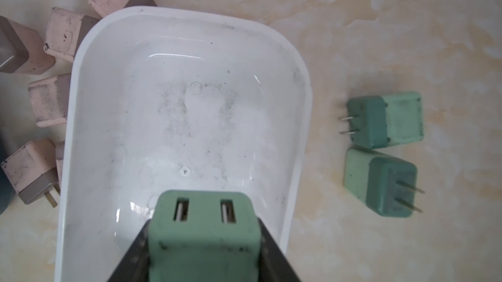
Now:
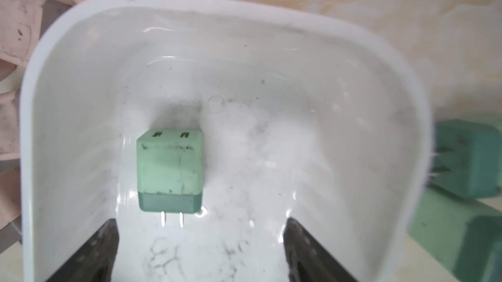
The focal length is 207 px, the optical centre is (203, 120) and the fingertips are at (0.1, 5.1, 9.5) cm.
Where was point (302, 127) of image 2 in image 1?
[257, 104]
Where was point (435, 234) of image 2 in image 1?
[355, 180]
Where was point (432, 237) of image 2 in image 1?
[355, 183]
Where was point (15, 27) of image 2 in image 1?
[62, 32]
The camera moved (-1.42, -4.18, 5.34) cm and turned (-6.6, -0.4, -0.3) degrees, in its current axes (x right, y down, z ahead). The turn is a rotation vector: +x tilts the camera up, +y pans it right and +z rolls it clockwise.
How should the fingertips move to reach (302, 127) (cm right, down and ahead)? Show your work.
In image 1: (257, 104)
Lens distortion: small
Without the rotation = (257, 104) rotated by (6.6, 0.4, 0.3) degrees = (260, 80)
Shift in y = 80 − 127 = -47 px
Pixels from centre = 80 − 120 = -40 px
Depth = (focal length × move down − pixels from centre × move ahead) ÷ shift = (207 × (-4.18) − (-40) × 5.34) ÷ (-47) = (-865.26 − (-213.6)) ÷ (-47) = -651.66 ÷ (-47) = 13.9 cm
Right of the camera = (x − centre x) × depth ÷ focal length = (302 − 203) × 13.9 ÷ 207 = 6.6 cm
Down from the camera = (y − centre y) × depth ÷ focal length = (127 − 120) × 13.9 ÷ 207 = 0.5 cm
From the fingertips = (right, down, depth) − fingertips = (6.6, 0.5, 13.9) − (0.1, 5.1, 9.5) = (6.5, -4.6, 4.4) cm
Between the fingers? no
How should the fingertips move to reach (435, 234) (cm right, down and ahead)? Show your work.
In image 1: (355, 180)
Lens distortion: small
Without the rotation = (355, 180) rotated by (6.6, 0.4, 0.3) degrees = (353, 156)
Shift in x = 353 − 435 = -82 px
Pixels from centre = 353 − 203 = 150 px
Depth = (focal length × move right − pixels from centre × move ahead) ÷ shift = (207 × (-1.42) − 150 × 5.34) ÷ (-82) = (-293.94 − 801) ÷ (-82) = -1094.94 ÷ (-82) = 13.4 cm
Right of the camera ≈ 15.1 cm
Down from the camera ≈ 6.9 cm
From the fingertips = (right, down, depth) − fingertips = (15.1, 6.9, 13.4) − (0.1, 5.1, 9.5) = (15.0, 1.8, 3.9) cm
Between the fingers? no
